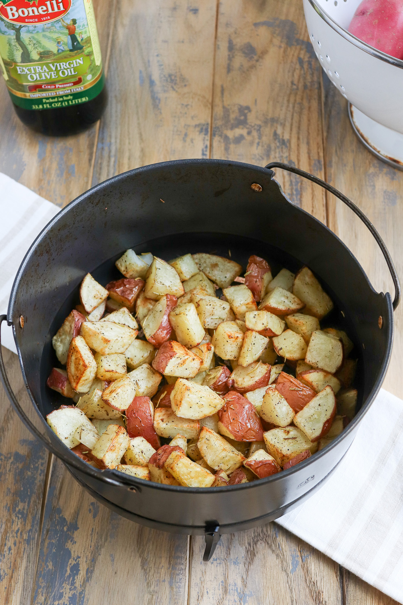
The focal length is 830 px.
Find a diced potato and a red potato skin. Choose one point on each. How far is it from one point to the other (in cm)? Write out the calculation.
Diced potato: at (317, 415), depth: about 57.4 cm
Red potato skin: at (142, 421), depth: about 58.0 cm
Offset in the image plane: about 12.1 cm
Depth offset = 58.0 - 57.4 = 0.6 cm
Total distance = sqrt(offset in the image plane^2 + depth offset^2) = sqrt(12.1^2 + 0.6^2) = 12.1 cm
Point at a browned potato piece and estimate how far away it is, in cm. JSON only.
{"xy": [80, 365], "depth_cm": 59.1}
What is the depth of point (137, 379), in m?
0.601
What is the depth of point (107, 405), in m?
0.589
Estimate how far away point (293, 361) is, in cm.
62.7
